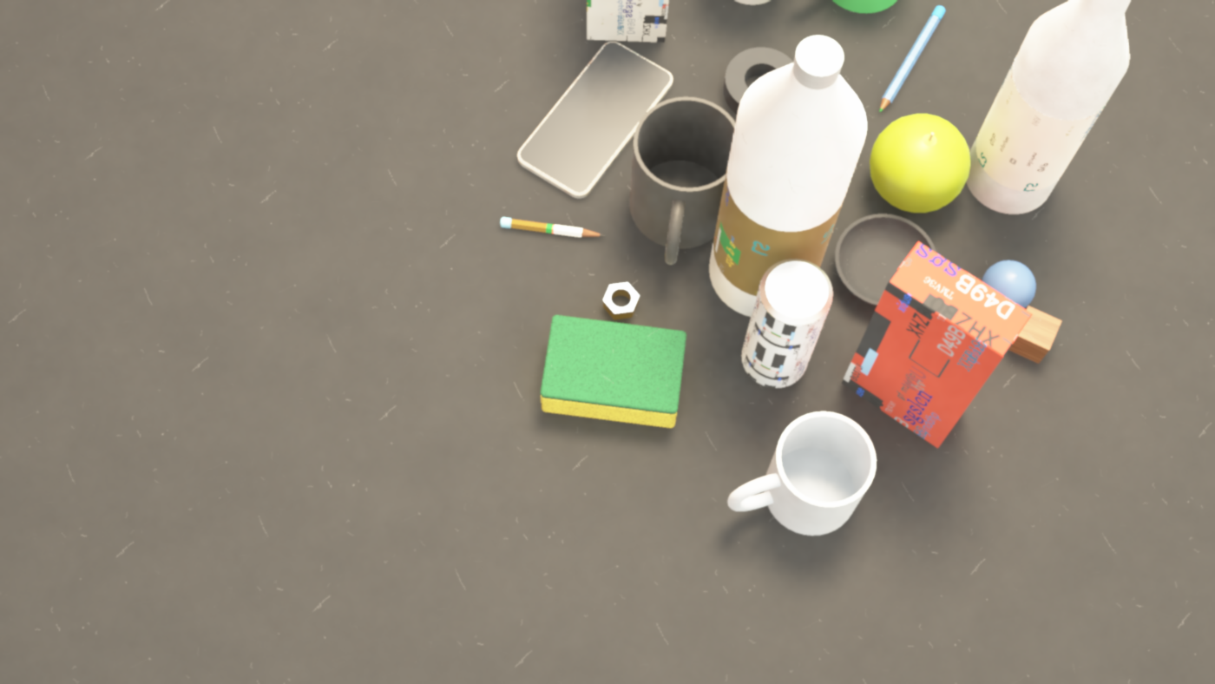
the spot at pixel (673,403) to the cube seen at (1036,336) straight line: 29.7 centimeters
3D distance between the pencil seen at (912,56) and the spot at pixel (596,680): 60.8 centimeters
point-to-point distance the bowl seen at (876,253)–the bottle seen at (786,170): 26.1 centimeters
